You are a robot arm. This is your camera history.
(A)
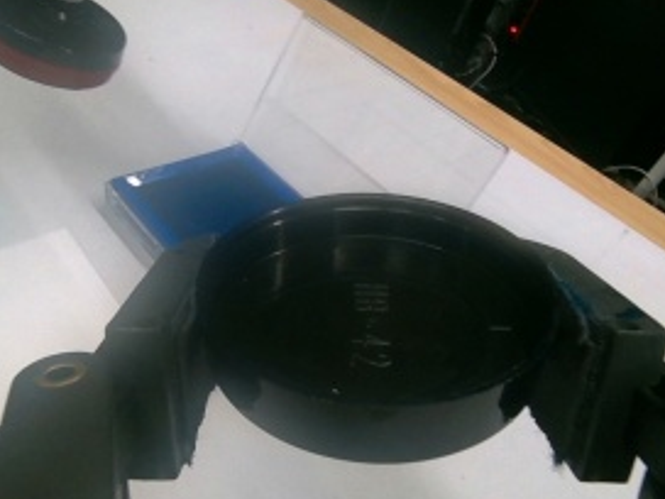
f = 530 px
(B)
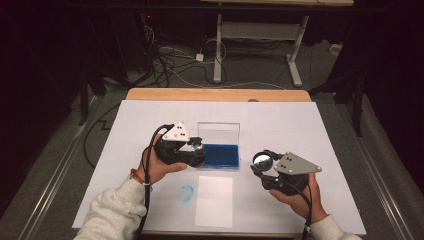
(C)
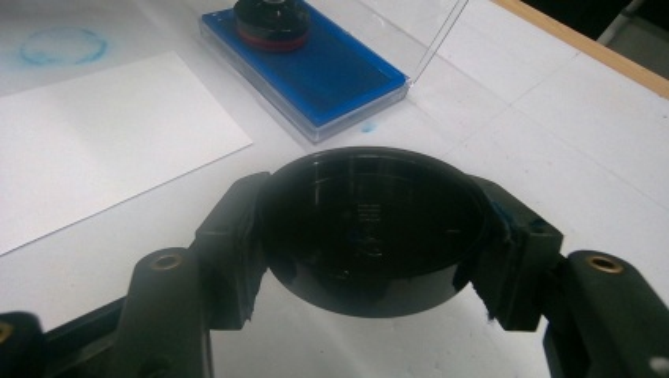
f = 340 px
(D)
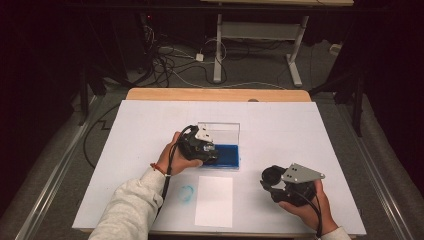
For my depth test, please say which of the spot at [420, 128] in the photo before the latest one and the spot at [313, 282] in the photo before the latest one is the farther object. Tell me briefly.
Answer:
The spot at [420, 128] in the photo before the latest one.
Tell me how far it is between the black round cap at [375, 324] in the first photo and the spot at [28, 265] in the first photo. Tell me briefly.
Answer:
About 19.8 centimetres, straight-line.
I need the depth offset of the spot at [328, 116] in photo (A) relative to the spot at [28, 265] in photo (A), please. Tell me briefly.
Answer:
It's 5.2 centimetres deeper.
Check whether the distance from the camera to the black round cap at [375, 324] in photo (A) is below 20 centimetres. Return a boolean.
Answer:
True
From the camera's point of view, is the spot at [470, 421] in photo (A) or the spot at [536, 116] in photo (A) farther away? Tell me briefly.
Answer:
That would be the spot at [536, 116] in photo (A).
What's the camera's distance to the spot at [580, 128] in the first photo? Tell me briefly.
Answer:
Roughly 170.5 centimetres from the viewpoint.
